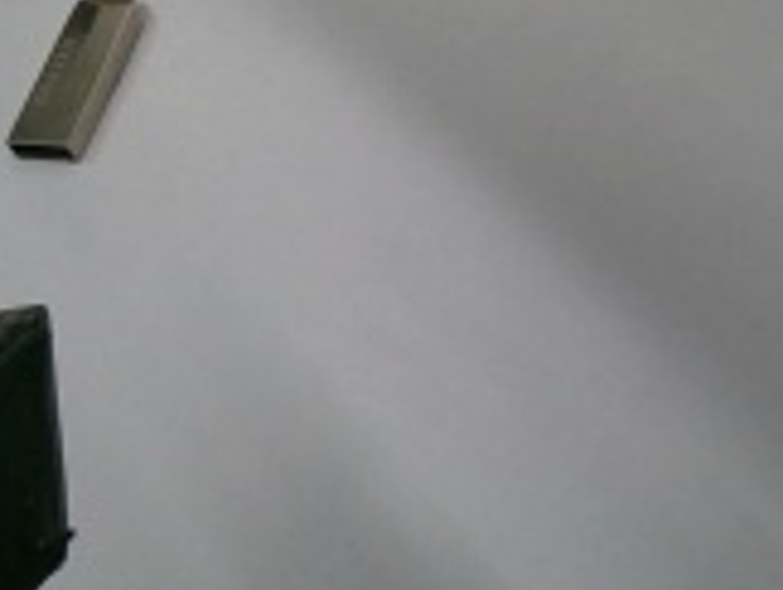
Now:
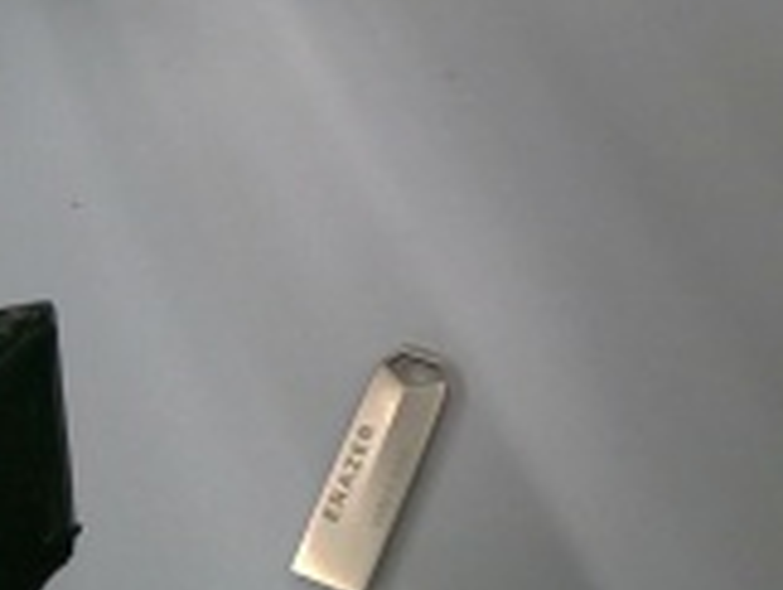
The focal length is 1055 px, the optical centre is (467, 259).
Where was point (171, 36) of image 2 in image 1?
out of view
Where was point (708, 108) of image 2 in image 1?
out of view
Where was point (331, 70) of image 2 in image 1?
out of view
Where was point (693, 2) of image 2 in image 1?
out of view
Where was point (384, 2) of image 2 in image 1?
out of view
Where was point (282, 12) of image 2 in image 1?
out of view
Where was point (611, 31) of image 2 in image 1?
out of view
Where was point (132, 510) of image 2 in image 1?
out of view
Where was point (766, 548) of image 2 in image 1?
[405, 61]
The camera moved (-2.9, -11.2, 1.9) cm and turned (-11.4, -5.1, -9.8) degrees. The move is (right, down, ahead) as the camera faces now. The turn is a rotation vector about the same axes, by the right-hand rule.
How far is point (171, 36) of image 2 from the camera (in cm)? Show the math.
Match in image 1: out of view, so can't triangulate
Depth ≈ 20.5 cm
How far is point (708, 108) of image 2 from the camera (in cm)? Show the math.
Match in image 1: out of view, so can't triangulate
Depth ≈ 18.3 cm
